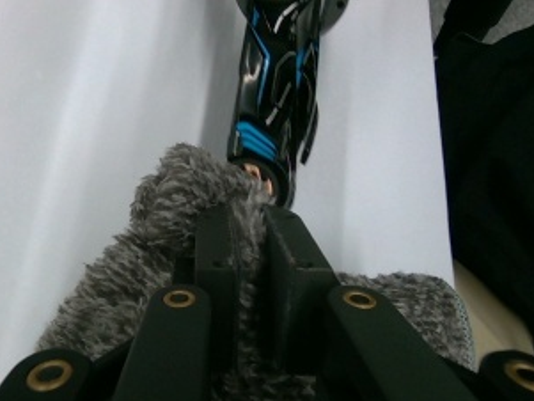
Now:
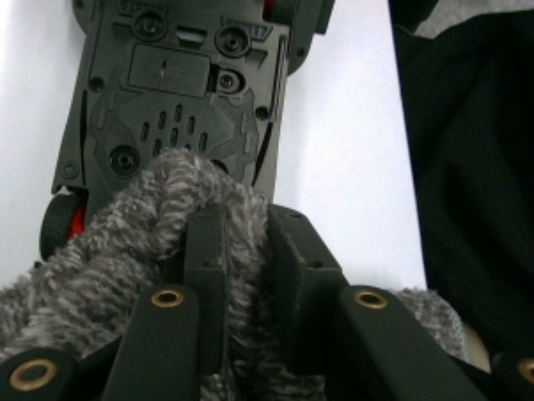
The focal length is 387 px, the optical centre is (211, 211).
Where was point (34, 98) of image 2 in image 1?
[150, 100]
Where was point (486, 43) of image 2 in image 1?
out of view
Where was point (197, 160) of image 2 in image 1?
moved
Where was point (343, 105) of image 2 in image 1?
[385, 104]
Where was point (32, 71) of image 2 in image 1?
[149, 81]
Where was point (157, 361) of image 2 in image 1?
on the gripper
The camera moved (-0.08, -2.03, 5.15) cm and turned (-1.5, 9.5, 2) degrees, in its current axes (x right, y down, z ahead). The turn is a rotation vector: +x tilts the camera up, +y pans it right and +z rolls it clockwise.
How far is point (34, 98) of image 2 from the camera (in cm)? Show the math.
Same point in image 1: (150, 100)
Lens distortion: small
With the camera's turn undone = (150, 100) rotated by (1.5, -9.5, -2) degrees = (77, 87)
Shift in x = 77 - 34 = 43 px
Pixels from centre = 77 - 211 = -134 px
Depth = (focal length · move right - pixels from centre · move ahead) / shift = (387 · (-0.08) - (-134) · 5.15) / 43 = (-30.96 - (-690.1)) / 43 = 659.14 / 43 = 15.3 cm
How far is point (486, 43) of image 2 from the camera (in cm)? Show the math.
Same point in image 1: out of view, so can't triangulate
Depth ≈ 31.4 cm
